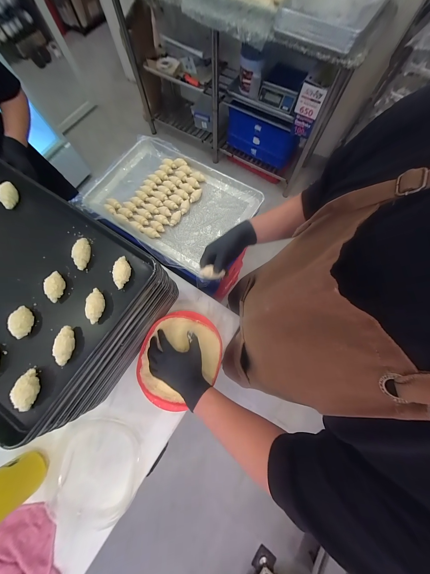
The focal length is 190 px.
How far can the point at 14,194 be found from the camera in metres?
0.445

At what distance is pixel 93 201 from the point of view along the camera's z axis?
28.62 inches

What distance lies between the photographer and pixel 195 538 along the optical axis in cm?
117.4

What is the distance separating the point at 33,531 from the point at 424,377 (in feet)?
2.835

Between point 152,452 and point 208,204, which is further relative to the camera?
point 208,204

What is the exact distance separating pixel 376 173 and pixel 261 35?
1430 mm

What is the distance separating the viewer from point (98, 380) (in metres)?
0.406

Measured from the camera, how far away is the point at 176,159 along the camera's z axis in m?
0.777

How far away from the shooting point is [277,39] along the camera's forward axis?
3.114 feet

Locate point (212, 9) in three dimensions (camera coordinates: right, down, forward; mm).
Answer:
(-18, -1609, 1075)

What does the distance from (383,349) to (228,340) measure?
443 millimetres

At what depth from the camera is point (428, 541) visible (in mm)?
128

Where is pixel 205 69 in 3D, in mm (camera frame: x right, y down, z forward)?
(-74, -1734, 1479)

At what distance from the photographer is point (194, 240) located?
0.686m

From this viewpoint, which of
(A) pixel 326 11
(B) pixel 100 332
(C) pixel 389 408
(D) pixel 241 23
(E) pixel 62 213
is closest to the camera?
(C) pixel 389 408

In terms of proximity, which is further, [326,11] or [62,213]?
[326,11]

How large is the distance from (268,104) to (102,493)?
2260 mm

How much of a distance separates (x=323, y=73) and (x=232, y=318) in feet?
4.882

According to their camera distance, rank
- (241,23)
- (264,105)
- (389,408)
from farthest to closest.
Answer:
(264,105) → (241,23) → (389,408)

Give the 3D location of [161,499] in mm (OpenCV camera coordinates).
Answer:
(-341, 1349, 1203)

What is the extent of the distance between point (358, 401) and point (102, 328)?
0.416 meters

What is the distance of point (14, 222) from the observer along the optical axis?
0.452 meters

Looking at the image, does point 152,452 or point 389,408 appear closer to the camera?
point 389,408
